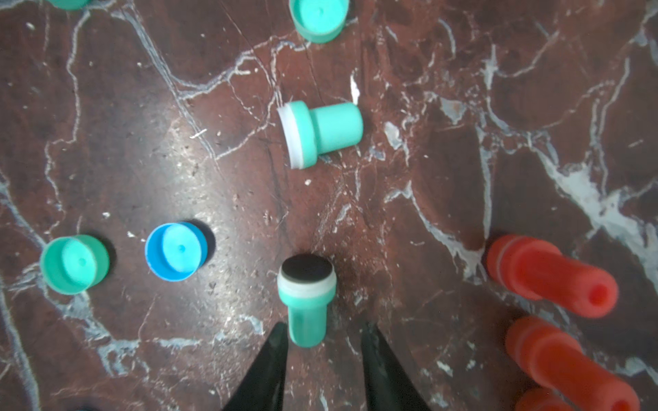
<question>Is the pointing axis of your fingers within 5 cm of the blue cap @ (x=177, y=244)? Answer yes or no.</question>
<answer>no</answer>
<question>Along the approach direction, how far is the blue cap @ (x=177, y=244) past the fingertips?</question>
<answer>3.2 cm</answer>
